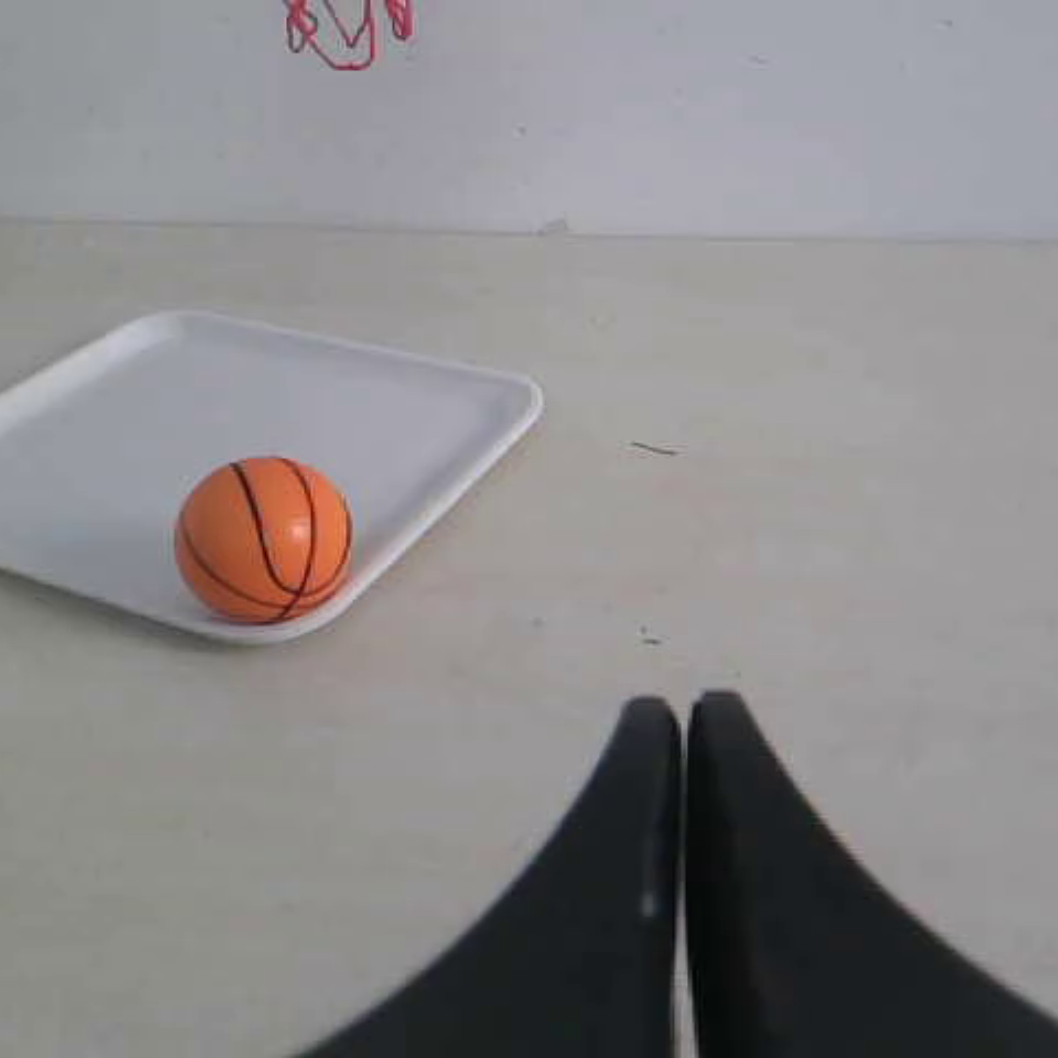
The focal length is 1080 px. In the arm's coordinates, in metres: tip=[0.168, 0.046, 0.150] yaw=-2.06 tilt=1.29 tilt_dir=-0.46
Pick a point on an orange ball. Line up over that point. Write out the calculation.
Orange ball: at (261, 541)
Where the gripper would land: below the image
Gap right in the image ≈ -0.150 m
Gap up in the image ≈ 0.208 m
Image right, in the arm's axes = (cos(yaw), sin(yaw)) = (cos(-2.06), sin(-2.06)) = (-0.470, -0.883)
Image up, in the arm's axes = (-sin(yaw), cos(yaw)) = (0.883, -0.470)
Move = gap right × image right + gap up × image up = -0.150 × (-0.470, -0.883) + 0.208 × (0.883, -0.470) = (0.254, 0.035) m
New position = tip + move = (0.168, 0.046) + (0.254, 0.035) = (0.422, 0.081) m
Distance to move = √(0.254² + 0.035²) = 0.256 m
Lined up before the move (within 0.02 m)? 0.256 ≥ 0.02, so no
